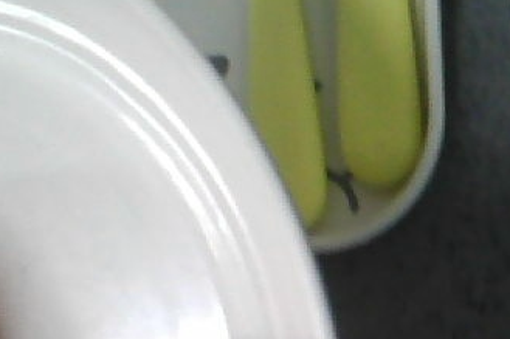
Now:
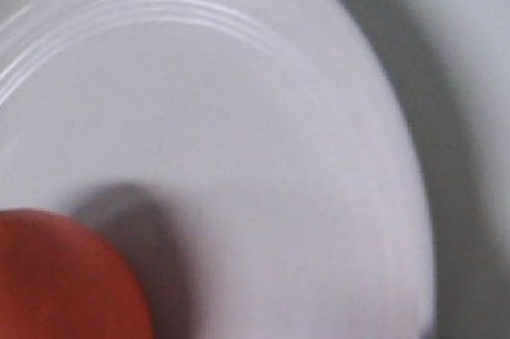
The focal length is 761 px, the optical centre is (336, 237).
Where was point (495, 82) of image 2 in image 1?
out of view
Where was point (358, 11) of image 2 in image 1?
out of view
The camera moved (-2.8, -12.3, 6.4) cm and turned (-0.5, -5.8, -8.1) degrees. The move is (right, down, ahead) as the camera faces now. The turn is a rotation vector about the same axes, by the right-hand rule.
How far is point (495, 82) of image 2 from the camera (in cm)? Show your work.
In image 1: out of view, so can't triangulate
Depth: about 16.9 cm
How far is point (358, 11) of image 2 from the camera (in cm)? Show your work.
In image 1: out of view, so can't triangulate
Depth: about 18.6 cm
